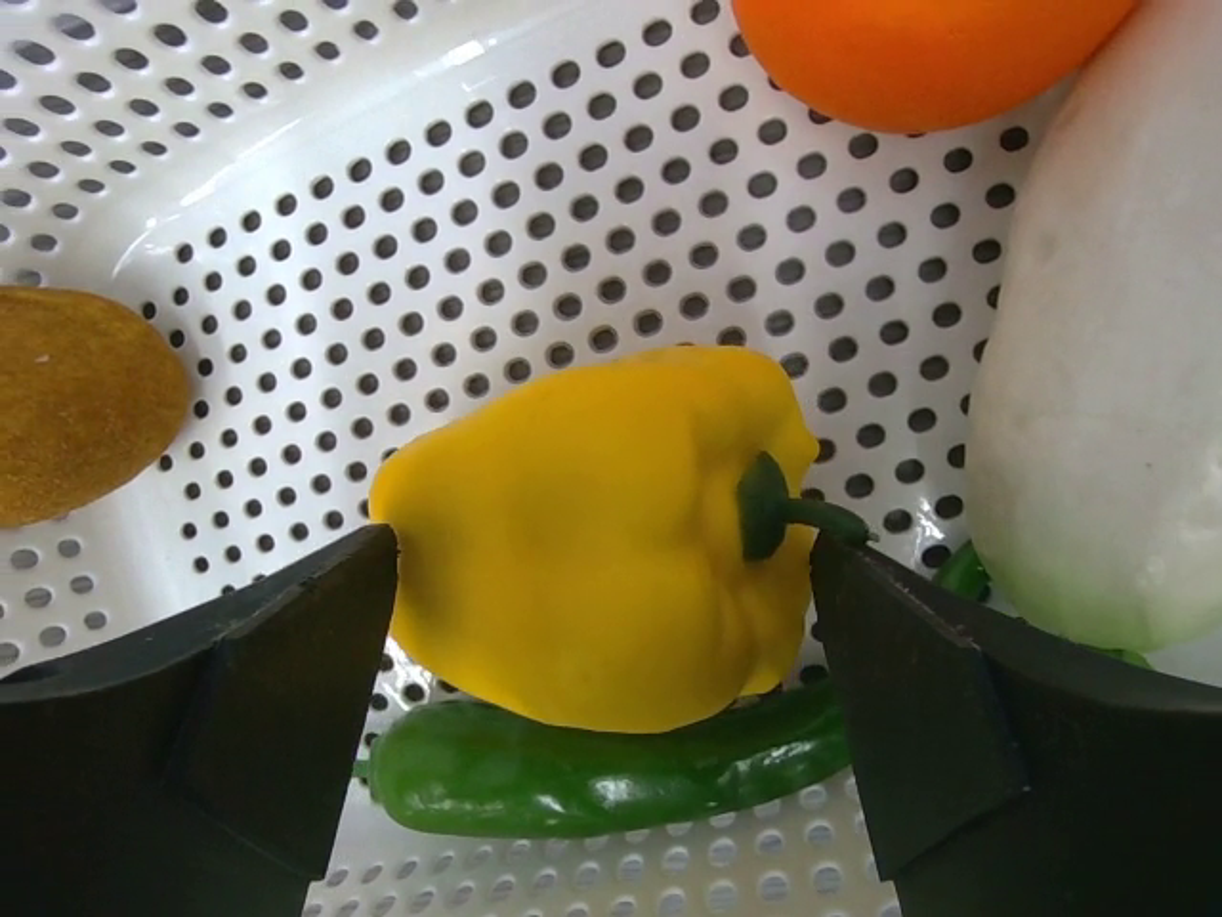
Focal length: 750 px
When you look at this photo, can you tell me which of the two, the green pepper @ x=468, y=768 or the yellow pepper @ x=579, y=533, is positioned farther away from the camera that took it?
The green pepper is further.
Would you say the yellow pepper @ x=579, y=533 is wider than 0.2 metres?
No.
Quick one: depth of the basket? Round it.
0.20 metres, roughly.
